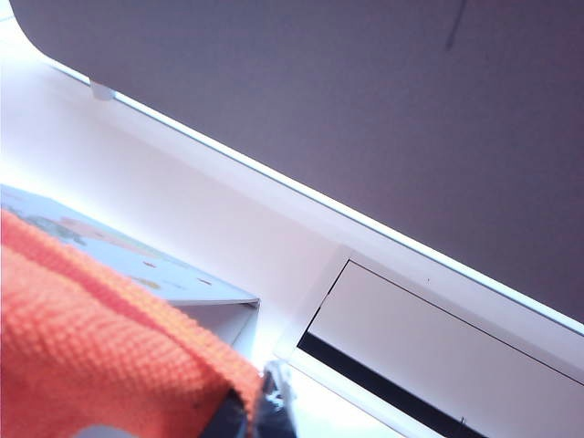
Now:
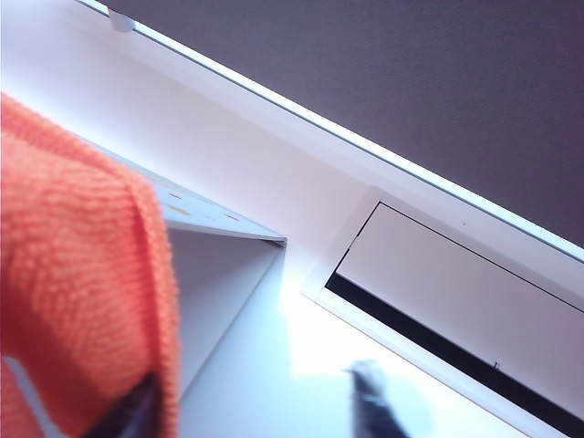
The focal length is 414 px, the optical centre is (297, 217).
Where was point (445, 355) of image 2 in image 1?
[416, 413]
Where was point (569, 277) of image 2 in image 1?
[532, 330]
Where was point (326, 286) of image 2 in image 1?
[298, 345]
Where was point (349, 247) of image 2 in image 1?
[319, 306]
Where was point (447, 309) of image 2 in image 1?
[416, 366]
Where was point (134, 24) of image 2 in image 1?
[115, 94]
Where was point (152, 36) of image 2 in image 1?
[133, 105]
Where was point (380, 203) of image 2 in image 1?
[350, 262]
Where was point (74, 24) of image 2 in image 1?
[56, 93]
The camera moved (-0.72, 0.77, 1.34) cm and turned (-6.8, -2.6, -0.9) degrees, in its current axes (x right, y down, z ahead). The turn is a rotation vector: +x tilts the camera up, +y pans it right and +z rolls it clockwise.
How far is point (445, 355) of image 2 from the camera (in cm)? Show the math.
Same point in image 1: (416, 413)
Lens distortion: small
Corrected for the turn = (416, 413) rotated by (6.8, 2.6, 0.9) degrees = (428, 360)
Parallax in x = 428 - 445 = -17 px
Pixels from centre = 428 - 297 = 131 px
Depth = (focal length × move right - pixels from centre × move ahead) / parallax = (414 × (-0.72) - 131 × 1.34) / (-17) = (-298.08 - 175.54) / (-17) = -473.62 / (-17) = 27.9 cm
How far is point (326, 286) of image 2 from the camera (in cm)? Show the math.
Same point in image 1: (298, 345)
Lens distortion: small
Corrected for the turn = (298, 345) rotated by (6.8, 2.6, 0.9) degrees = (315, 293)
Parallax in x = 315 - 326 = -11 px
Pixels from centre = 315 - 297 = 18 px
Depth = (focal length × move right - pixels from centre × move ahead) / parallax = (414 × (-0.72) - 18 × 1.34) / (-11) = (-298.08 - 24.12) / (-11) = -322.2 / (-11) = 29.3 cm
